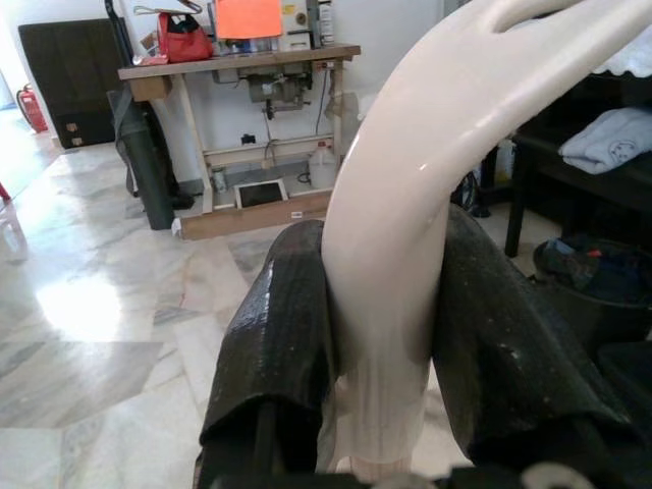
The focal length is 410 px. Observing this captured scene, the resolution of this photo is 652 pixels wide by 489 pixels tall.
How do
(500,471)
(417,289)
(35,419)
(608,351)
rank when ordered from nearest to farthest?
(417,289) < (500,471) < (608,351) < (35,419)

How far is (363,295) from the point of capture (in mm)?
66

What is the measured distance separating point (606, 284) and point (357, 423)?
1024 mm

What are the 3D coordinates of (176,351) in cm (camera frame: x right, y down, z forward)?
(-43.1, 32.9, 119.3)

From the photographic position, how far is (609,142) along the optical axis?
39.62 inches

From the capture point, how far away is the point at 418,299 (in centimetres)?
6.7

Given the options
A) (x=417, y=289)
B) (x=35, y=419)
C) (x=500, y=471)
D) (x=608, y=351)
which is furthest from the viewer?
(x=35, y=419)

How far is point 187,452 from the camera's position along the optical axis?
0.91 meters

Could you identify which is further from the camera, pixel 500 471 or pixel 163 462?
pixel 163 462

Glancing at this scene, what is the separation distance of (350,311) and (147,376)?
1.21 m

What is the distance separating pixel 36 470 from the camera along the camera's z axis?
912 mm

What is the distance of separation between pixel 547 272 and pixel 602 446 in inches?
39.88

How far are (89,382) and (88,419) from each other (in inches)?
5.24

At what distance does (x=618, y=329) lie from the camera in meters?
0.88

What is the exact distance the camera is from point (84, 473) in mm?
894

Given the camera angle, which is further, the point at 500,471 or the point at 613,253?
the point at 613,253

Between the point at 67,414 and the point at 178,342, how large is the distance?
1.026 ft

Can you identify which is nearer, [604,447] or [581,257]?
[604,447]

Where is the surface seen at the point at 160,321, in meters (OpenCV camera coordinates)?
(-0.530, 0.267, 1.322)

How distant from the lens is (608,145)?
1.00m

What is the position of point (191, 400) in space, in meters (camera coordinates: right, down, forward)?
(-0.339, 0.409, 1.035)

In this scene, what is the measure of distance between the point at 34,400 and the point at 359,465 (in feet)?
4.25

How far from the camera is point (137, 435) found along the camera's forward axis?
96.2 centimetres
